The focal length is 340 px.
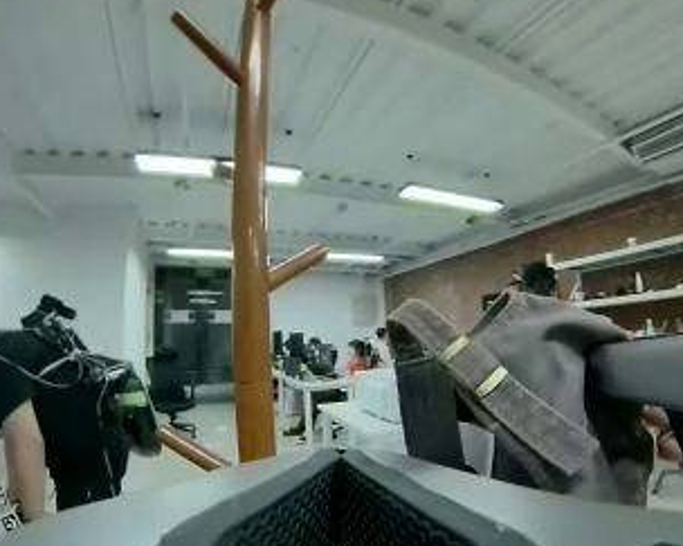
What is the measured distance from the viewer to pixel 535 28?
1536 millimetres

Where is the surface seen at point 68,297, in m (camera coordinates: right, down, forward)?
(-3.087, 0.253, 3.210)

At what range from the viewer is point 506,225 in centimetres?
415.2

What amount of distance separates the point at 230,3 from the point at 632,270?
3829 mm

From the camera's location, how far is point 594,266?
293.4cm

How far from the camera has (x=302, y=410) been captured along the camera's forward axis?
3.73m

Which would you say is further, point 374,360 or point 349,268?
point 349,268

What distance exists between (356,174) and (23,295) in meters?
3.96

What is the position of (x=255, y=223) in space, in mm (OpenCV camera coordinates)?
(-73, -42, 281)

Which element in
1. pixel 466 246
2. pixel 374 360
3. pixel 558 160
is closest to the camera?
pixel 558 160

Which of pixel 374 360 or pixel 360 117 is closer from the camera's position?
pixel 360 117

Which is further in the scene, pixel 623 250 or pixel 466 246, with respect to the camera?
pixel 466 246

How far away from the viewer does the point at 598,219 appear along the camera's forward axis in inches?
125.98

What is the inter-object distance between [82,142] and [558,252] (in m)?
4.92

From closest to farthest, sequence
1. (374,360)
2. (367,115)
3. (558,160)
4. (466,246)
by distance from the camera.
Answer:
(367,115), (558,160), (374,360), (466,246)

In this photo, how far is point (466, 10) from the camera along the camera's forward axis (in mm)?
1479

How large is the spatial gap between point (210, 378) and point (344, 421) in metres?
3.46

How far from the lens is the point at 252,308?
273 mm

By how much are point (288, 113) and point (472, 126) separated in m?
1.45

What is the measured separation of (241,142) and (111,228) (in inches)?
162.49

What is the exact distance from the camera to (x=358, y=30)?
141.0 cm

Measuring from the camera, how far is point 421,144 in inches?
111.12

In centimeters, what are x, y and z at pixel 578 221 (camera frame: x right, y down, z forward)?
(268.3, -60.7, 339.7)
